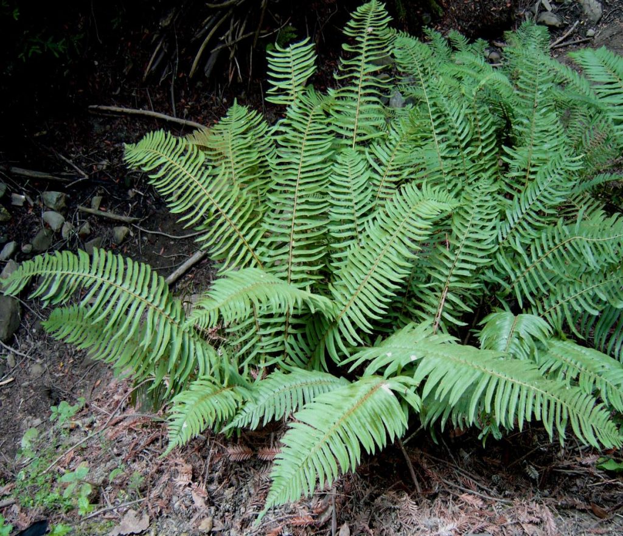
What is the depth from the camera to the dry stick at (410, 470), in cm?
210.5
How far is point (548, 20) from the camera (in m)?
4.984
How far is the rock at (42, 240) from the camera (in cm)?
336.3
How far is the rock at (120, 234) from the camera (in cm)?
350.2
